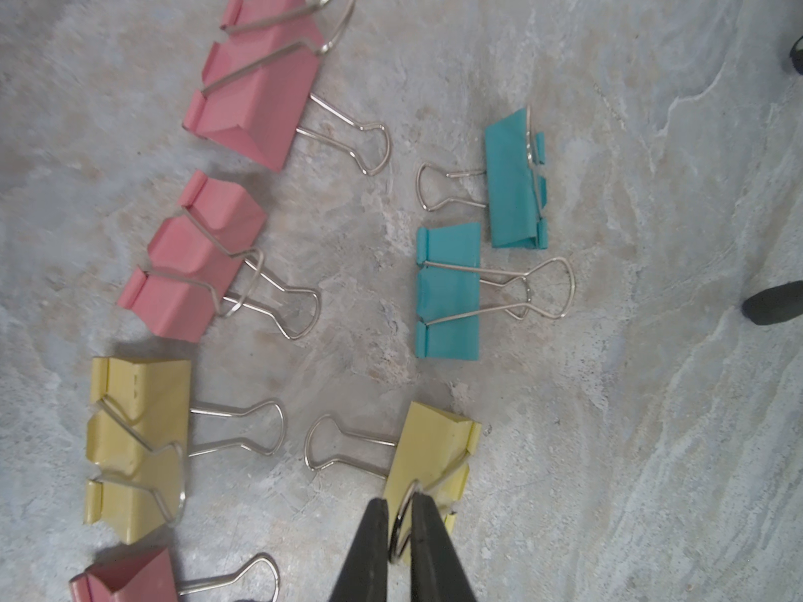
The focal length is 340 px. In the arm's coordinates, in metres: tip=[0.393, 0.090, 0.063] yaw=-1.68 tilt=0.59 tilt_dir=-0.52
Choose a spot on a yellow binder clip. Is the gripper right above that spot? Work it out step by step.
Yellow binder clip: at (435, 446)
Going straight down, the gripper lands at: (371, 457)
Gap right in the image ≈ 0.021 m
Gap up in the image ≈ 0.008 m
Image right, in the arm's axes = (cos(yaw), sin(yaw)) = (cos(-1.68), sin(-1.68)) = (-0.109, -0.994)
Image up, in the arm's axes = (-sin(yaw), cos(yaw)) = (0.994, -0.109)
Move = gap right · image right + gap up · image up = 0.021 · (-0.109, -0.994) + 0.008 · (0.994, -0.109) = (0.006, -0.022) m
Goal = tip + move = (0.393, 0.090) + (0.006, -0.022) = (0.399, 0.068) m
Length of the move = √(0.006² + (-0.022)²) = 0.023 m
Lined up (within 0.02 m)? 0.023 ≥ 0.02, so no
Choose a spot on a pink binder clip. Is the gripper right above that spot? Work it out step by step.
Pink binder clip: at (245, 111)
Going straight down, the gripper lands at: (371, 457)
Gap right in the image ≈ -0.047 m
Gap up in the image ≈ 0.111 m
Image right, in the arm's axes = (cos(yaw), sin(yaw)) = (cos(-1.68), sin(-1.68)) = (-0.109, -0.994)
Image up, in the arm's axes = (-sin(yaw), cos(yaw)) = (0.994, -0.109)
Move = gap right · image right + gap up · image up = -0.047 · (-0.109, -0.994) + 0.111 · (0.994, -0.109) = (0.115, 0.035) m
Goal = tip + move = (0.393, 0.090) + (0.115, 0.035) = (0.508, 0.125) m
Length of the move = √(0.115² + 0.035²) = 0.120 m
Lined up (within 0.02 m)? 0.120 ≥ 0.02, so no
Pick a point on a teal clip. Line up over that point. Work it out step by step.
Teal clip: at (449, 247)
Going straight down, the gripper lands at: (371, 457)
Gap right in the image ≈ 0.027 m
Gap up in the image ≈ 0.080 m
Image right, in the arm's axes = (cos(yaw), sin(yaw)) = (cos(-1.68), sin(-1.68)) = (-0.109, -0.994)
Image up, in the arm's axes = (-sin(yaw), cos(yaw)) = (0.994, -0.109)
Move = gap right · image right + gap up · image up = 0.027 · (-0.109, -0.994) + 0.080 · (0.994, -0.109) = (0.077, -0.036) m
Goal = tip + move = (0.393, 0.090) + (0.077, -0.036) = (0.470, 0.054) m
Length of the move = √(0.077² + (-0.036)²) = 0.085 m
Lined up before moving (within 0.02 m)? 0.085 ≥ 0.02, so no
